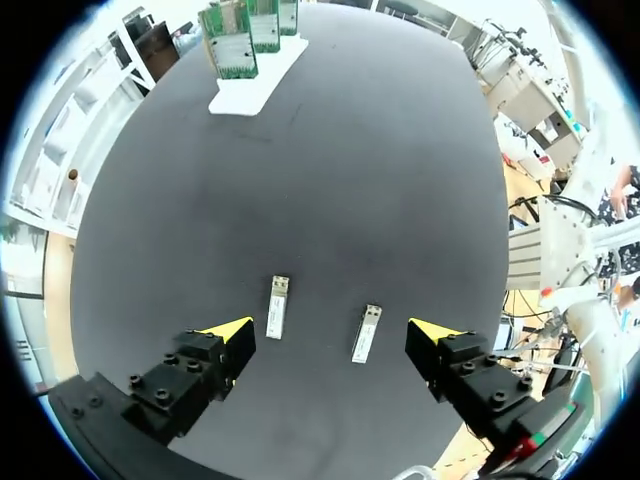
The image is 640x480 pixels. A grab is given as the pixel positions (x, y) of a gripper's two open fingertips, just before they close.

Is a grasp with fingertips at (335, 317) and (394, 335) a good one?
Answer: Yes

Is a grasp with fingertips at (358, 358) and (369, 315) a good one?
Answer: No

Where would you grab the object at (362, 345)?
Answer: [[346, 331], [382, 337]]

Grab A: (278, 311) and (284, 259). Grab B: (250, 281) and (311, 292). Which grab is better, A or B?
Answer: B

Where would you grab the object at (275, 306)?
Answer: [[252, 304], [305, 303]]

